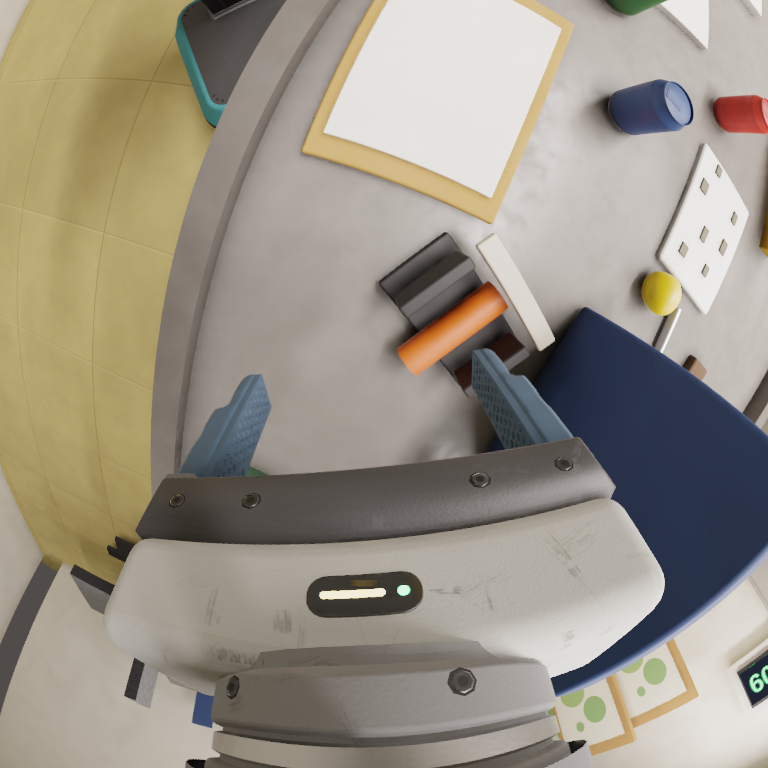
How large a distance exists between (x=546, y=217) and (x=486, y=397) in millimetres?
296

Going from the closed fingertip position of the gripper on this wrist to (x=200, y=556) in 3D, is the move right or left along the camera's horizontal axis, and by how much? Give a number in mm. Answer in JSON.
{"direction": "left", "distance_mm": 29}

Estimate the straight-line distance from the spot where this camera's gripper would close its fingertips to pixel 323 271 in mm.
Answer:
221

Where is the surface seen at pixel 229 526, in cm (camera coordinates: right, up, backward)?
(-3.3, -3.0, -6.3)

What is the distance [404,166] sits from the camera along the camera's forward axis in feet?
0.945

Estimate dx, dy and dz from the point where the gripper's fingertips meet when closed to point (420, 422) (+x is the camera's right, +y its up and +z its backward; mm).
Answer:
(55, -52, -279)

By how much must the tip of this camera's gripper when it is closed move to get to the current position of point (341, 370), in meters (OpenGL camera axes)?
(-0.042, 0.014, -0.236)

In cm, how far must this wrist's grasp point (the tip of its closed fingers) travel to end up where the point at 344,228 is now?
22.5

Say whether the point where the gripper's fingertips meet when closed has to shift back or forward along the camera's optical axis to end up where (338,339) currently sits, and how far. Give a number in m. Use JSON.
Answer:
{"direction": "forward", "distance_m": 0.217}

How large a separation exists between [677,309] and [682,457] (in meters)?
0.302

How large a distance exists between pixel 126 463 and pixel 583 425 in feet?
6.497

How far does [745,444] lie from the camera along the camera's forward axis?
143 millimetres

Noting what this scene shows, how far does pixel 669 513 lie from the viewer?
18.8 cm

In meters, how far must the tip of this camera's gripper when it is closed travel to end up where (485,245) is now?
0.190

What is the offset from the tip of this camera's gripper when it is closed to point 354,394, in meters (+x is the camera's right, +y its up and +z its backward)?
(-0.028, -0.015, -0.253)

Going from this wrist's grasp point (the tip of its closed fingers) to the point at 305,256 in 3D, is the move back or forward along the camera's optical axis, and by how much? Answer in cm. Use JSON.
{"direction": "forward", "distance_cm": 17.0}

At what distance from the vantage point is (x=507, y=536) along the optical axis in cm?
5.5

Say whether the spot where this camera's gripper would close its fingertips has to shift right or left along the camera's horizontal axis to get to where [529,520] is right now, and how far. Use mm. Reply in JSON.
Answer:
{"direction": "right", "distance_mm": 35}

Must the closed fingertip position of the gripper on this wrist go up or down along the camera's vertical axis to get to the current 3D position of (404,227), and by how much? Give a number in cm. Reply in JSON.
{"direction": "up", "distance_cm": 15.7}

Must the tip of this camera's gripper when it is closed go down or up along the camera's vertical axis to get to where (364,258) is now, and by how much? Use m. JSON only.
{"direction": "up", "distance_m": 0.128}
